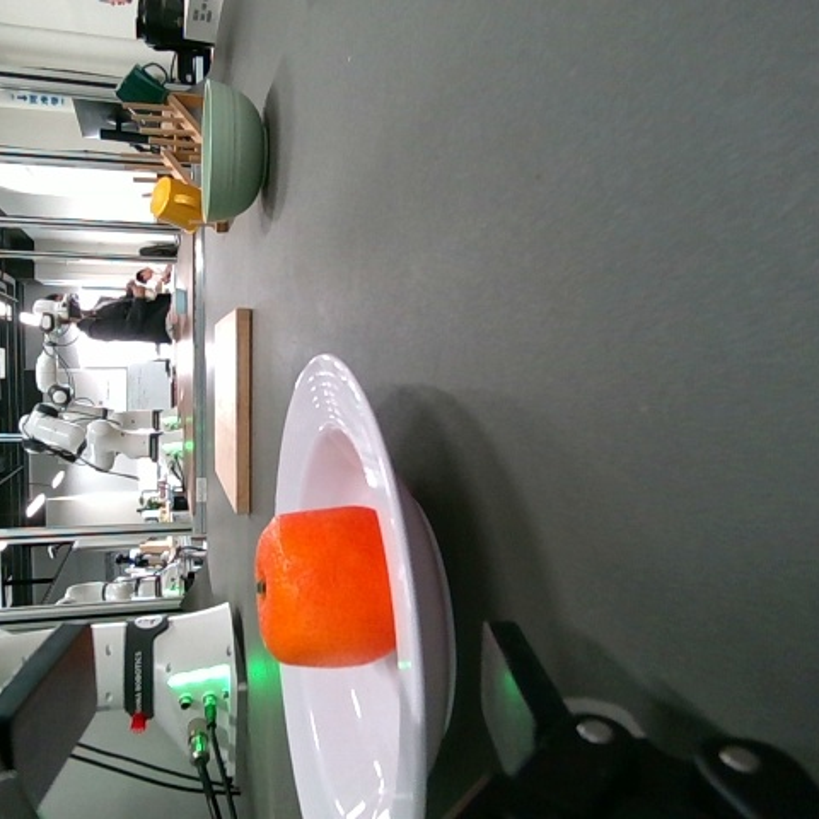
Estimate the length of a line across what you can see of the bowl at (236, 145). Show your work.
Actual span ≈ 11.4 cm
Opposite edges: (233, 89), (233, 217)
Span in pixels = 217 - 89 = 128 px
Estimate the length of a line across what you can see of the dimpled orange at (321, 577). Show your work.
Actual span ≈ 5.9 cm
Opposite edges: (314, 511), (331, 666)
Span in pixels = √((331 - 314)² + (666 - 511)²) = 156 px
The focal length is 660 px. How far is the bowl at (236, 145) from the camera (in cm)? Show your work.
Distance = focal length × actual span / span in pixels = 660 × 11.4 / 128 = 58.8 cm
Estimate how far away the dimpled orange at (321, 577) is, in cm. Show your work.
Distance = focal length × actual span / span in pixels = 660 × 5.9 / 156 = 25.0 cm
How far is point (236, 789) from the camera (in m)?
0.82
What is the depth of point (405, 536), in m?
0.18
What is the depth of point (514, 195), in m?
0.19
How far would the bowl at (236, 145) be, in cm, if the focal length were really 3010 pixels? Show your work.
Distance = focal length × actual span / span in pixels = 3010 × 11.4 / 128 = 268.1 cm
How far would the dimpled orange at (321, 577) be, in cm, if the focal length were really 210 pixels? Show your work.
Distance = focal length × actual span / span in pixels = 210 × 5.9 / 156 = 7.9 cm
